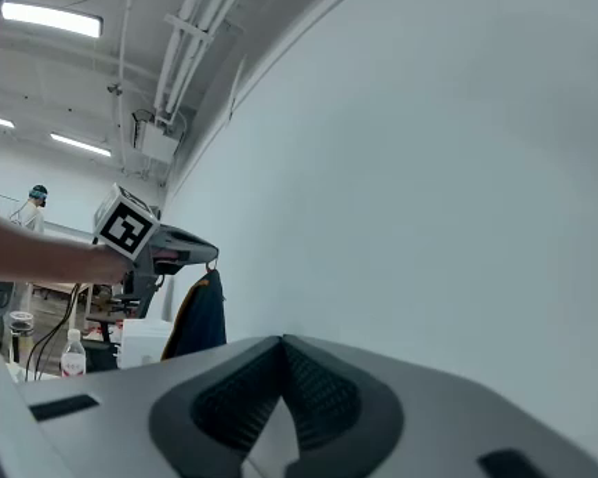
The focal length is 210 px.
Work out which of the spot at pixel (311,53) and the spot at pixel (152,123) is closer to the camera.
the spot at pixel (311,53)
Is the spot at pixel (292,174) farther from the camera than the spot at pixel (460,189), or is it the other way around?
the spot at pixel (292,174)
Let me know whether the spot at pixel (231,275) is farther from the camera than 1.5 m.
no
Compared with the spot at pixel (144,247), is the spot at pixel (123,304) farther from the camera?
yes
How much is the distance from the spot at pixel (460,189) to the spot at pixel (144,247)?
0.407 m
